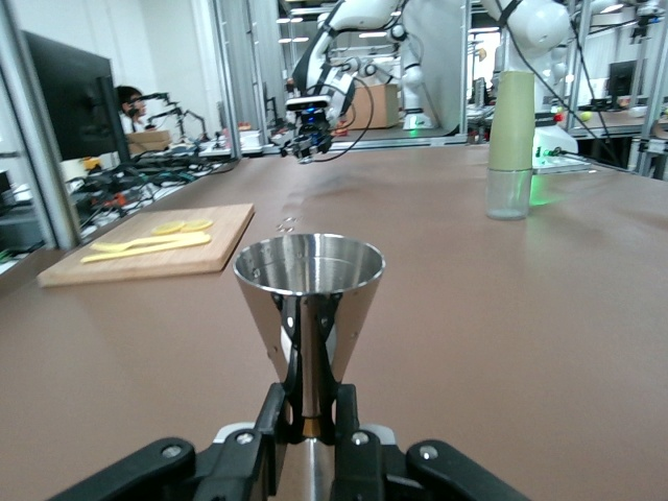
Q: Along the viewing direction, how far away is the spot at 444,78?
Options: 1840 mm | 2732 mm
A: 2732 mm
Q: Report the depth value at the spot at 265,312.
Options: 113 mm | 22 mm | 65 mm | 37 mm
A: 113 mm
Q: Find the depth of the spot at 109,296.
Options: 484 mm | 1035 mm | 4742 mm | 2216 mm
A: 484 mm
Q: Which is more close to camera, the spot at 95,375 or the spot at 394,171?
Options: the spot at 394,171 | the spot at 95,375
A: the spot at 95,375
Q: How far is the spot at 109,296 from the spot at 375,212?
Options: 474 mm | 250 mm
A: 474 mm
